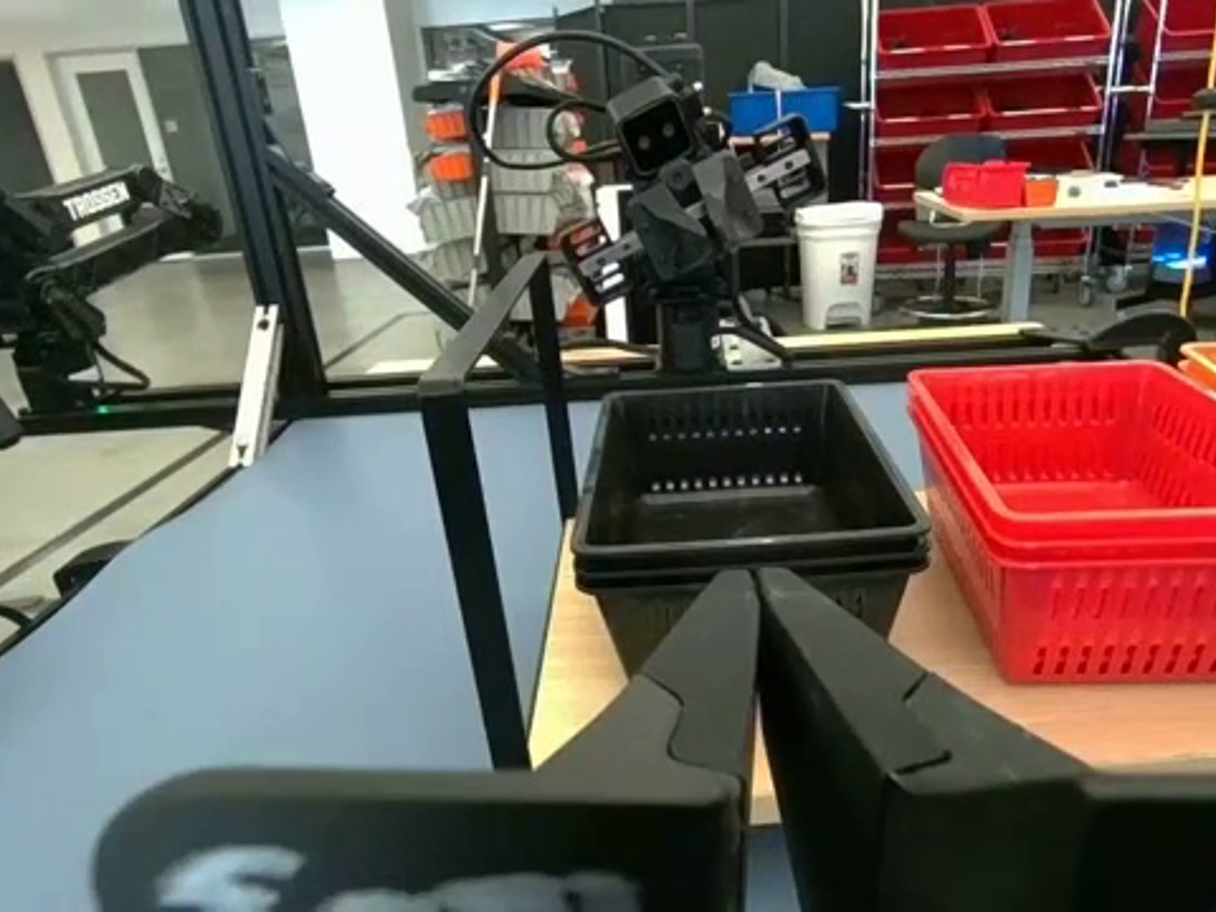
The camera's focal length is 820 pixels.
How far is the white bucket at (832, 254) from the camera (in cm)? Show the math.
Actual size ≈ 35.4 cm
Opposite edges: (802, 267), (875, 262)
Size in the image = √((875 - 802)² + (267 - 262)²) = 73 px
Distance from the camera = focal length × actual size / size in the image = 820 × 35.4 / 73 = 397.6 cm
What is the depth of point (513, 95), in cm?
255.7
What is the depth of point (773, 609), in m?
0.090
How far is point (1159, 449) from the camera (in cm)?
34.8
